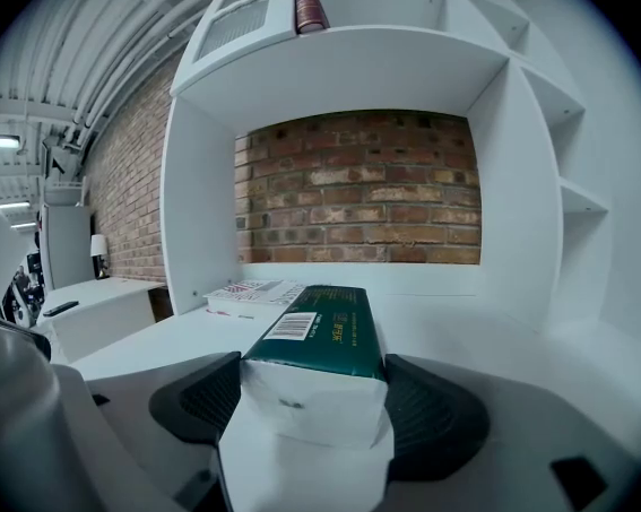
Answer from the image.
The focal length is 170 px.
I need the depth offset of the brick wall at (360, 185) relative to the shelf side panel at (205, 215), please. [meters]
approximately 0.111 metres
